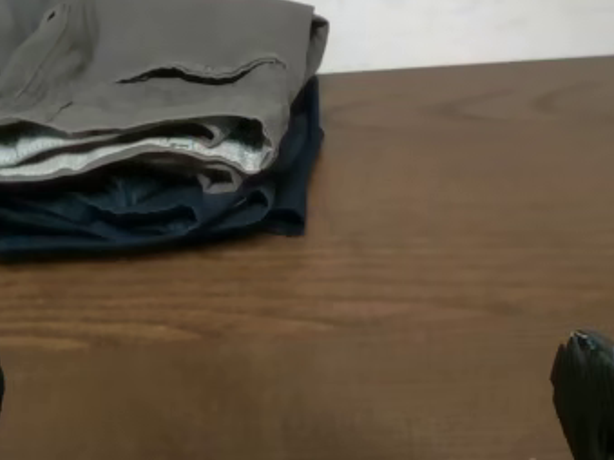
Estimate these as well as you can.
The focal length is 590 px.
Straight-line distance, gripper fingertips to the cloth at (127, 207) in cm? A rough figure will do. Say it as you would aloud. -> twenty-seven centimetres
